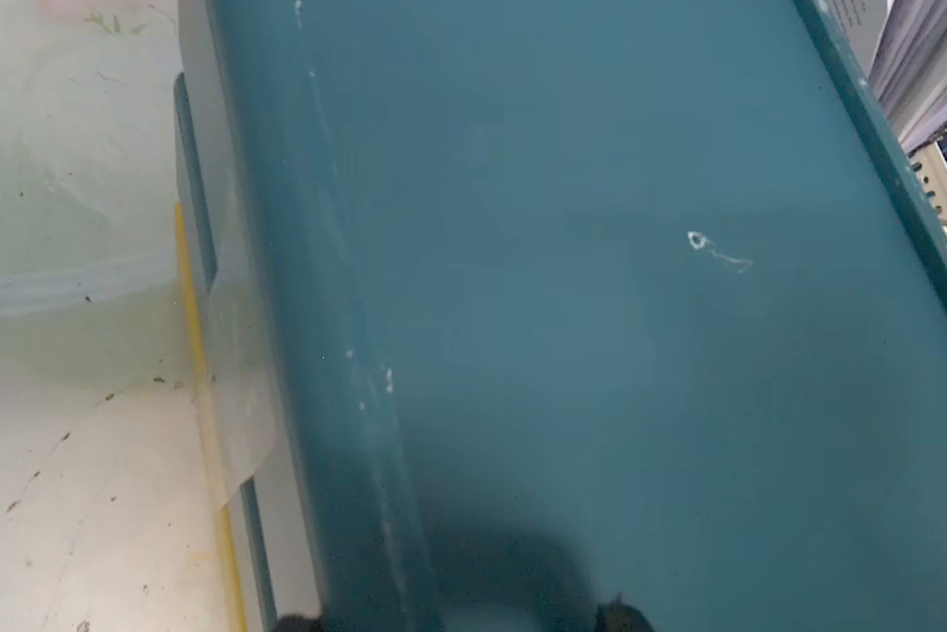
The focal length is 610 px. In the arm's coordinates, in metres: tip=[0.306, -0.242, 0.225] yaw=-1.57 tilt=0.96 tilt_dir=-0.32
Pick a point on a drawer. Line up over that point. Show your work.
Drawer: at (642, 205)
Where the gripper would land: (457, 612)
Gap right in the picture: about 0.041 m
Gap up in the picture: about 0.072 m
Picture right, in the arm's axes = (cos(yaw), sin(yaw)) = (cos(-1.57), sin(-1.57)) = (0.001, -1.000)
Picture up, in the arm's axes = (-sin(yaw), cos(yaw)) = (1.000, 0.001)
Move = gap right * picture right + gap up * picture up = 0.041 * (0.001, -1.000) + 0.072 * (1.000, 0.001) = (0.072, -0.041) m
Goal = tip + move = (0.306, -0.242) + (0.072, -0.041) = (0.378, -0.283) m
Length of the move = sqrt(0.072^2 + (-0.041)^2) = 0.083 m
Already lined up (within 0.02 m)? 0.083 >= 0.02, so no
